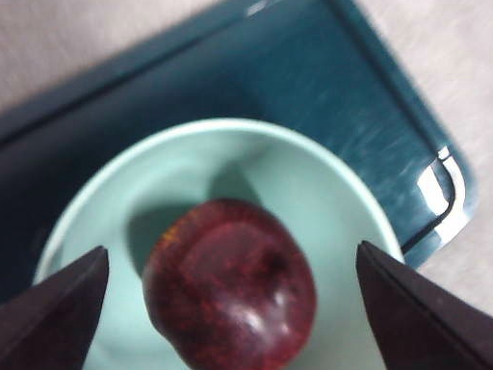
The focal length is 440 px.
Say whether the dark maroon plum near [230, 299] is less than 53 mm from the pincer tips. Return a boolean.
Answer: true
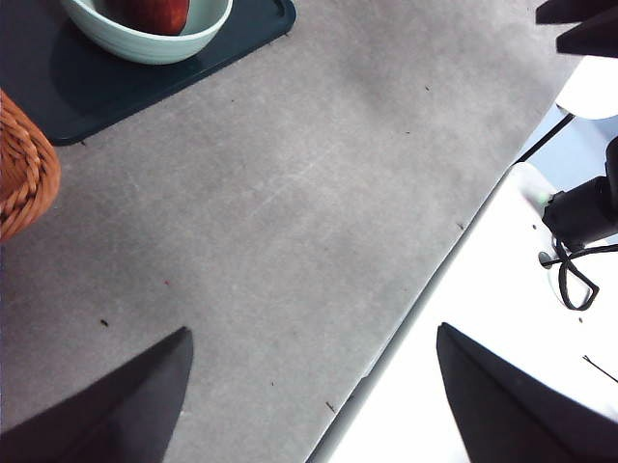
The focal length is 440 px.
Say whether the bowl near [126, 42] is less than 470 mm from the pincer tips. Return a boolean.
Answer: true
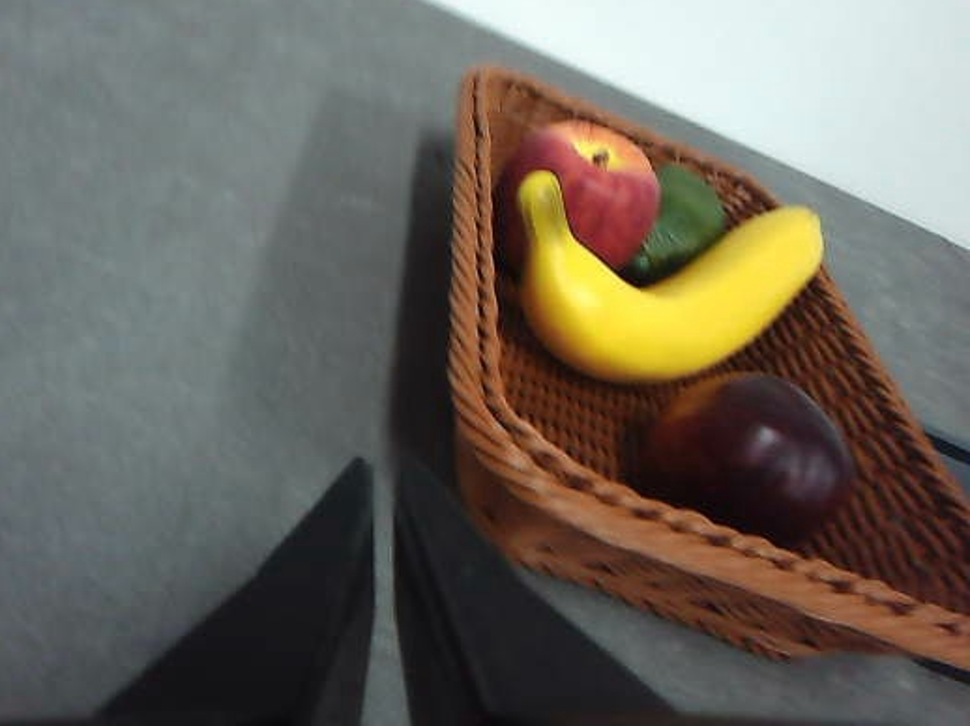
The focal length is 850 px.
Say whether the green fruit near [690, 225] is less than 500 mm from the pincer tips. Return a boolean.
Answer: true
